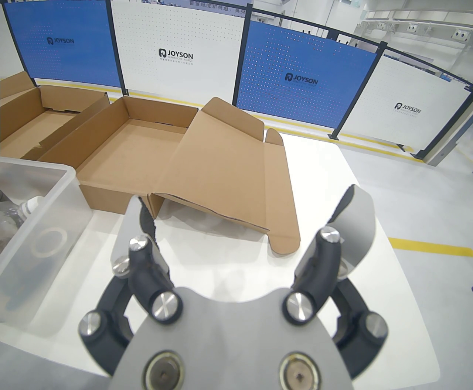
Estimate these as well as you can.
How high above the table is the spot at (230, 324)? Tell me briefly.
Measured up from the table, the spot at (230, 324) is at 21.3 cm.
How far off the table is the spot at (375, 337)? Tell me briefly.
Relative to the table, the height of the spot at (375, 337) is 21.3 cm.
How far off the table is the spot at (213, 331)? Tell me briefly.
The spot at (213, 331) is 21.3 cm above the table.
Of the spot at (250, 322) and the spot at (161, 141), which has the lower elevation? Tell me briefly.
Of the spot at (250, 322) and the spot at (161, 141), the spot at (161, 141) is lower.
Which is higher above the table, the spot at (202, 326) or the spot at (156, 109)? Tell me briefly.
The one that's higher is the spot at (202, 326).
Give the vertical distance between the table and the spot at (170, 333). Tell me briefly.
Measured up from the table, the spot at (170, 333) is at 21.1 cm.
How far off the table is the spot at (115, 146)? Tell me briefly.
Relative to the table, the height of the spot at (115, 146) is 0.0 cm.
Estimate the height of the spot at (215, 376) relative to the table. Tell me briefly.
Measured up from the table, the spot at (215, 376) is at 21.4 cm.
